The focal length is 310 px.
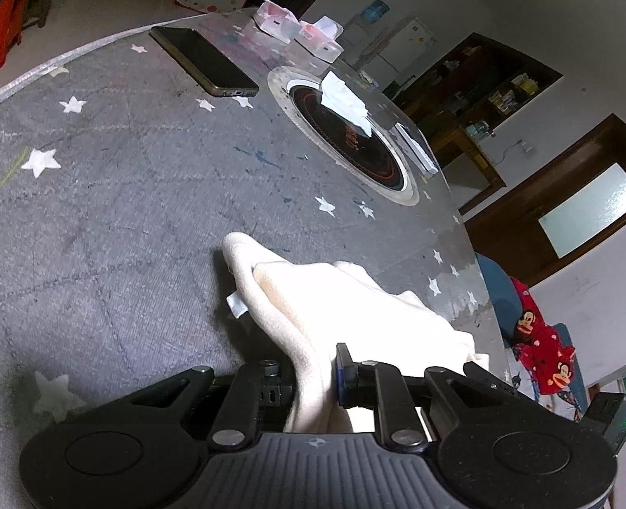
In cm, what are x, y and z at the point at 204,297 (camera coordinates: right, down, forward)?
(-5.7, 2.2, 15.3)

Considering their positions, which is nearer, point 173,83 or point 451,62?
point 173,83

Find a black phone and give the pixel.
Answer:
(203,61)

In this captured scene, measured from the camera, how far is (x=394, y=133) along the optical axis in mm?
654

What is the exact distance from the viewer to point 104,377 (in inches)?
3.89

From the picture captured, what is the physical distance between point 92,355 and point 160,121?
179 millimetres

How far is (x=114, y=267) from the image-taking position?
128 millimetres

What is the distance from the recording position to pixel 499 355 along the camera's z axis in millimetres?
386

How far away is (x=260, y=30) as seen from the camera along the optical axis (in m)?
0.533

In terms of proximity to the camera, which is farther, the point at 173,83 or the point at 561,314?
the point at 561,314

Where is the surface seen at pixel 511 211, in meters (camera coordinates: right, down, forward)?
(1.654, -0.386, 2.162)

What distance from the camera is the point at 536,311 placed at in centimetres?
124.9

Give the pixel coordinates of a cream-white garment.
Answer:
(317,299)

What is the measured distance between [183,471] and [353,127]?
1.715 ft

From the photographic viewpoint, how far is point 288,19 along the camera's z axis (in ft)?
1.711

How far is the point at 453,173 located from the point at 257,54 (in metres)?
2.835

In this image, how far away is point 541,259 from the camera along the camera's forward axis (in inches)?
73.18

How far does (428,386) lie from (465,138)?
230.3 centimetres

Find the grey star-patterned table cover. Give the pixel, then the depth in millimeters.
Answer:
(110, 200), 144 millimeters

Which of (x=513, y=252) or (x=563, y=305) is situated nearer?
(x=563, y=305)
